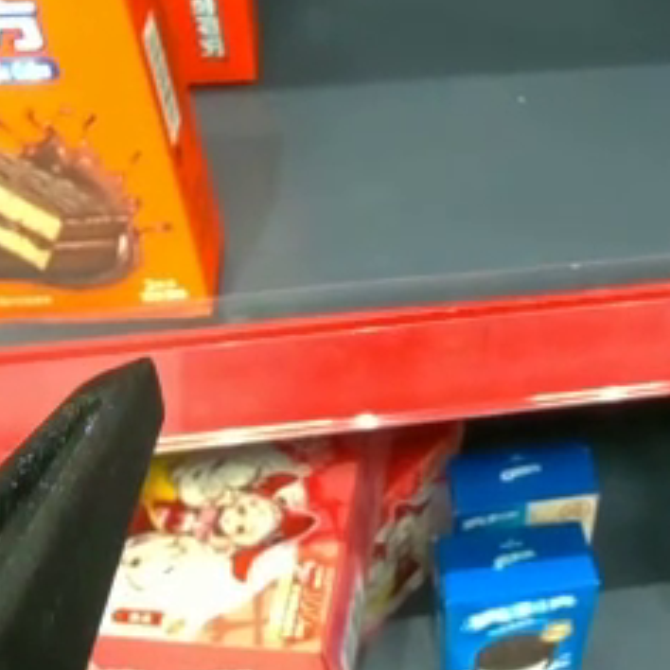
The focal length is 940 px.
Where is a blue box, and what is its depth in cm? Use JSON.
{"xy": [518, 572], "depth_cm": 57.2}
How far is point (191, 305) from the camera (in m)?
0.303
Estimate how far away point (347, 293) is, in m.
0.309
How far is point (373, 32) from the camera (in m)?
0.414
